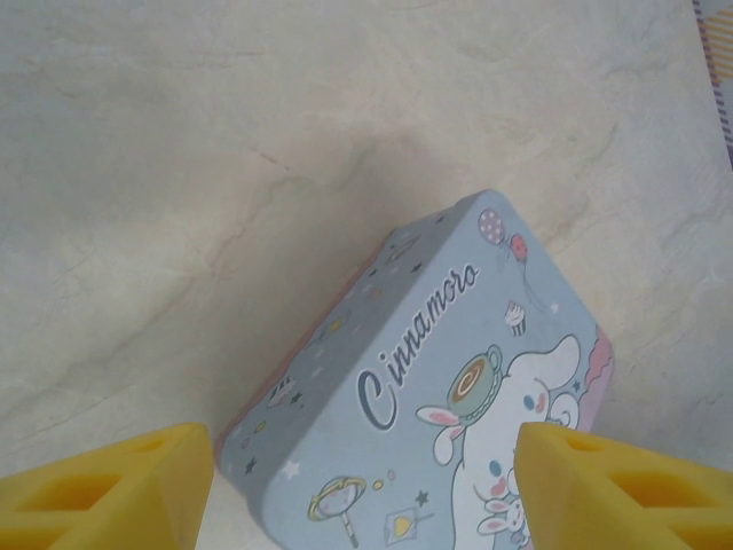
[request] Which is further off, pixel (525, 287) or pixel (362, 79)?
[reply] Pixel (362, 79), it's more distant.
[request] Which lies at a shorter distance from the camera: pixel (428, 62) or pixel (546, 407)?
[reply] Pixel (546, 407).
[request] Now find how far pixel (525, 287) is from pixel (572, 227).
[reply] About 18.3 cm.
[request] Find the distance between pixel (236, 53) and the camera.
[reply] Roughly 23.7 cm from the viewpoint.
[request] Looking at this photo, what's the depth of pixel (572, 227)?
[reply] 36.6 cm, roughly.
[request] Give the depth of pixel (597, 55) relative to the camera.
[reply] Roughly 42.1 cm.
